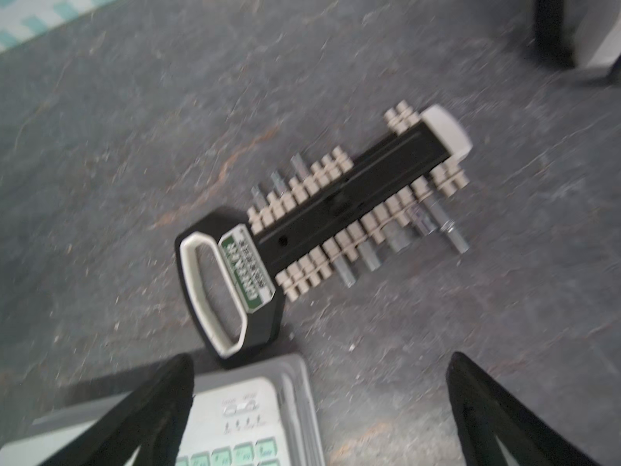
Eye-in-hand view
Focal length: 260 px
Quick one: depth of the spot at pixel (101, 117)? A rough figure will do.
24 cm from the camera.
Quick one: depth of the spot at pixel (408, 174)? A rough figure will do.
14 cm from the camera.
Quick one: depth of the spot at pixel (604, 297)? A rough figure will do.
11 cm from the camera.
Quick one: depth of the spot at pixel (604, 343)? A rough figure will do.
11 cm from the camera.
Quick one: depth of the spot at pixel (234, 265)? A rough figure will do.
17 cm from the camera.
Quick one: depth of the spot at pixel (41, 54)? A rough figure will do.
27 cm from the camera.
